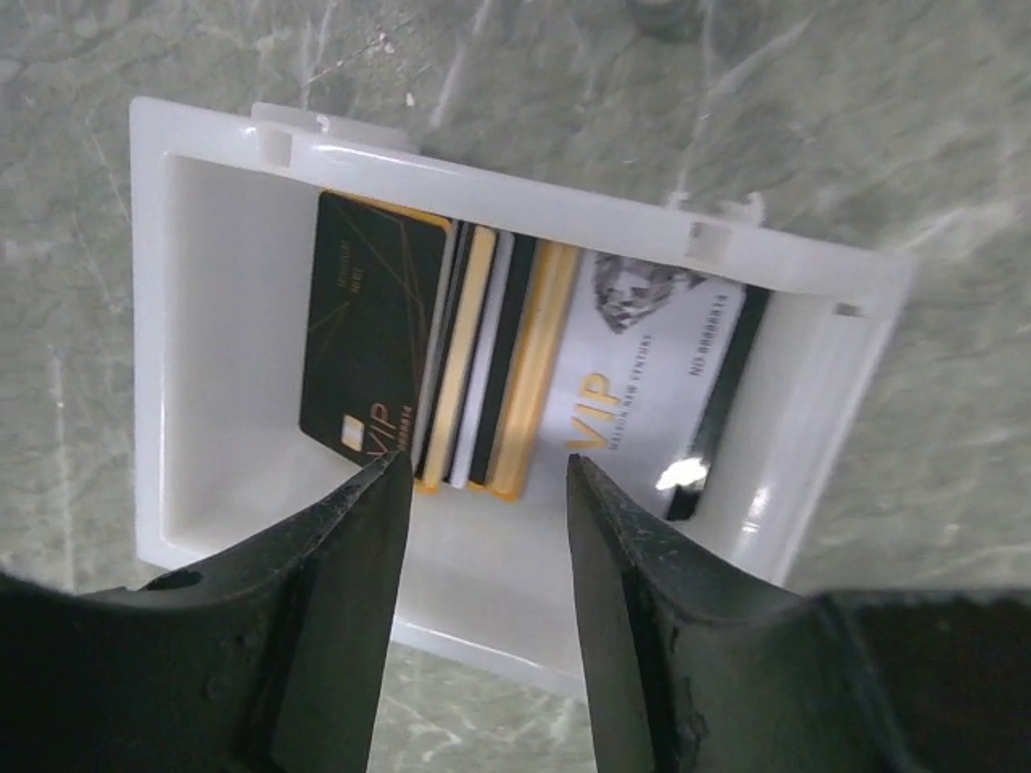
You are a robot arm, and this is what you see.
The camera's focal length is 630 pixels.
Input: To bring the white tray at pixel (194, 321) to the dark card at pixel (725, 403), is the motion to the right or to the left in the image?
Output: right
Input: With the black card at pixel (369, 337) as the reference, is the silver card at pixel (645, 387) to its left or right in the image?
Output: right
